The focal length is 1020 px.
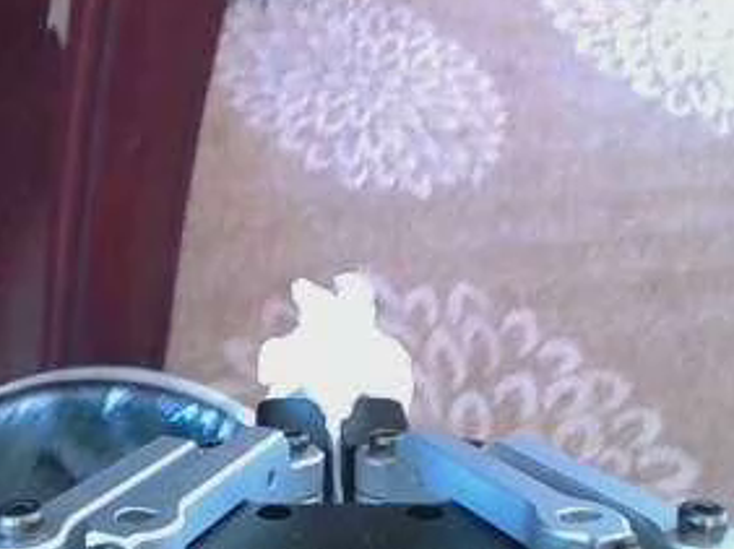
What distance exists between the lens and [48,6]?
84.2 cm

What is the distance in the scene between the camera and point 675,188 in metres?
1.143

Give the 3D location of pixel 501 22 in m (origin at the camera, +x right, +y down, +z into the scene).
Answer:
(0.165, -0.313, 1.254)

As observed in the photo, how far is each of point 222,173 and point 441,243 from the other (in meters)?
0.215

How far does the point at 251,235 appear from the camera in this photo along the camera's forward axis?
897 millimetres

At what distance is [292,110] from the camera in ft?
3.348

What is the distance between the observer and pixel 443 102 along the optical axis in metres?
1.107

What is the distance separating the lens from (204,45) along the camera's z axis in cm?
47.4

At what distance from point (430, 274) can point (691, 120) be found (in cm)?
48.2

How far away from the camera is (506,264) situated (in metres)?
0.978

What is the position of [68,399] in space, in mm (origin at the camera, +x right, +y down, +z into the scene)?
(-132, 55, 449)

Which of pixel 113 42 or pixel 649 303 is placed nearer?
pixel 113 42

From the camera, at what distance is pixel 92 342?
56.7 centimetres

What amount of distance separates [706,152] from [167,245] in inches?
33.01

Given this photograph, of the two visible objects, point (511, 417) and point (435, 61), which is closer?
point (511, 417)

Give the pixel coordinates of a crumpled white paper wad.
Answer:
(339, 339)

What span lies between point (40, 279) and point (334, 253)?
0.291 metres

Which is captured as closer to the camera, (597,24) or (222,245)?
(222,245)
